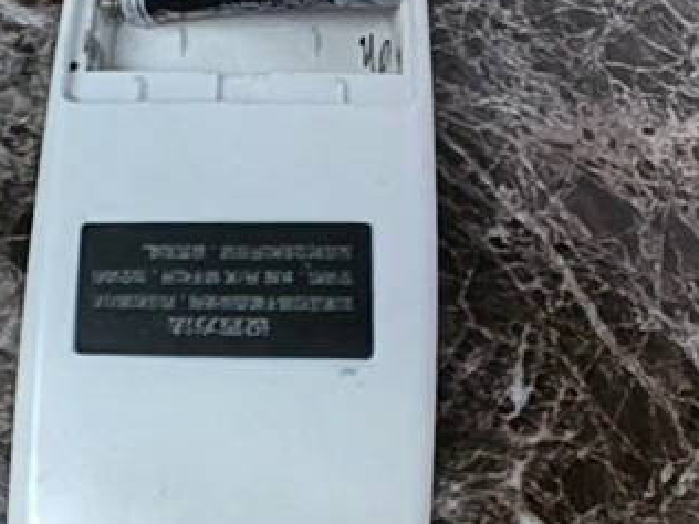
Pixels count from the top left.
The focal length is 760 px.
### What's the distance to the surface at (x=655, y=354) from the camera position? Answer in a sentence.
The surface at (x=655, y=354) sits 4.7 in from the camera.

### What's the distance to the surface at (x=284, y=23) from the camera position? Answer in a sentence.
The surface at (x=284, y=23) sits 4.3 in from the camera.

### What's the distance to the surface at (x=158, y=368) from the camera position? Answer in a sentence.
The surface at (x=158, y=368) sits 3.5 in from the camera.

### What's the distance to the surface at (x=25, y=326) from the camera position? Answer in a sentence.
The surface at (x=25, y=326) sits 3.6 in from the camera.

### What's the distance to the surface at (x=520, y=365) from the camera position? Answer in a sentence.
The surface at (x=520, y=365) sits 4.5 in from the camera.

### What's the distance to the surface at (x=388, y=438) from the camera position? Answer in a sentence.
The surface at (x=388, y=438) sits 3.6 in from the camera.

